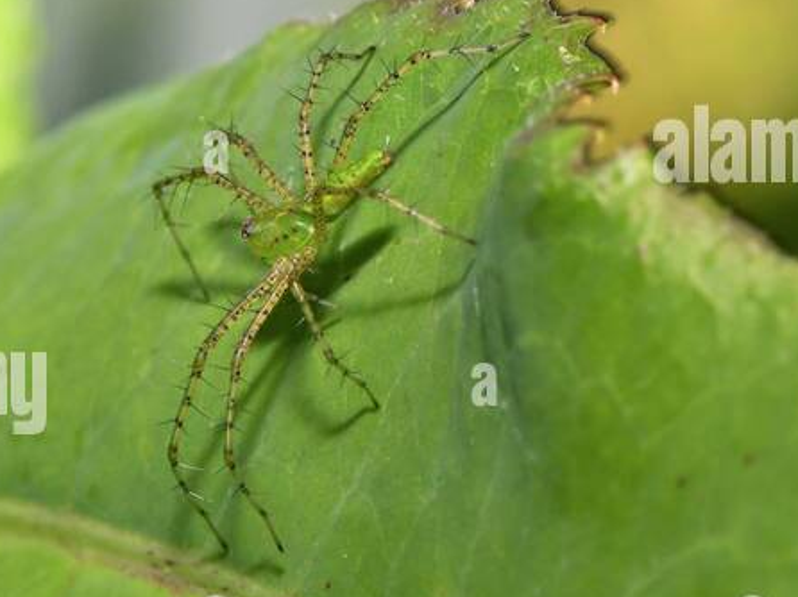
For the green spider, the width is 0.7 in.
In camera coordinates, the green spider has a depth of 7.9 in.
